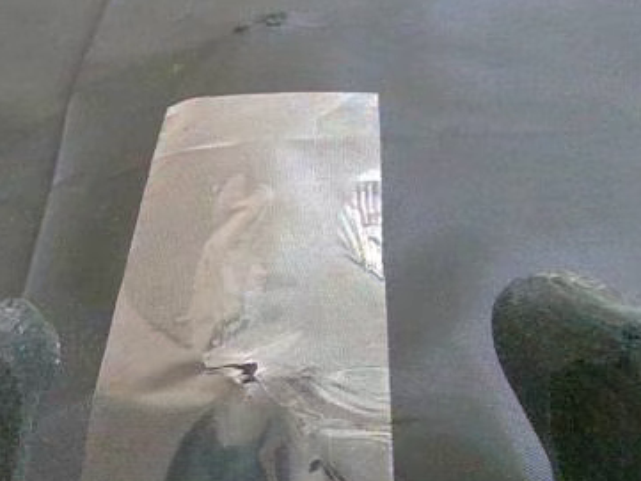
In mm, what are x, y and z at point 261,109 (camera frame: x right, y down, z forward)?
(-15, -32, 174)

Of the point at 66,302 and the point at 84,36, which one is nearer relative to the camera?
the point at 66,302

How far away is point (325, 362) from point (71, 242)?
0.234ft

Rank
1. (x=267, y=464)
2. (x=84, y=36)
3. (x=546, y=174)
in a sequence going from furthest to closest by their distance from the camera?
1. (x=84, y=36)
2. (x=546, y=174)
3. (x=267, y=464)

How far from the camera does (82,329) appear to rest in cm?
13.6

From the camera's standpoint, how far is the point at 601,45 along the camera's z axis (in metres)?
0.180

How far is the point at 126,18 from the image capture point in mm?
229

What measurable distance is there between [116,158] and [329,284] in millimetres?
74

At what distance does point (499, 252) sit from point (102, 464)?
0.082 meters

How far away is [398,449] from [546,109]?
0.302ft

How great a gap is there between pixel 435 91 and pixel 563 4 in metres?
0.048

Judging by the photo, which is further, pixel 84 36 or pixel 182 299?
pixel 84 36

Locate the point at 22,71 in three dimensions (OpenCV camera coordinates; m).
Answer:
(-0.094, -0.053, 0.216)

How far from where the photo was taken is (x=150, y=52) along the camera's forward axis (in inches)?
8.27

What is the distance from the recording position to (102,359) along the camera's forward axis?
12.8 cm

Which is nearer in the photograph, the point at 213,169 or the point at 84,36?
the point at 213,169

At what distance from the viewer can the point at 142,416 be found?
11.8 cm

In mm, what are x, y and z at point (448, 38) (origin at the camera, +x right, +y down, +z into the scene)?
(32, -52, 189)

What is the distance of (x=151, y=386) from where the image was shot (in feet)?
0.395

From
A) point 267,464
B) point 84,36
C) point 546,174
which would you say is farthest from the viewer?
point 84,36

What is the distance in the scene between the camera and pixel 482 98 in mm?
172

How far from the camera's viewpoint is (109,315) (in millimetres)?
136

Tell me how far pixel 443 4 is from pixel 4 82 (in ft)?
0.436
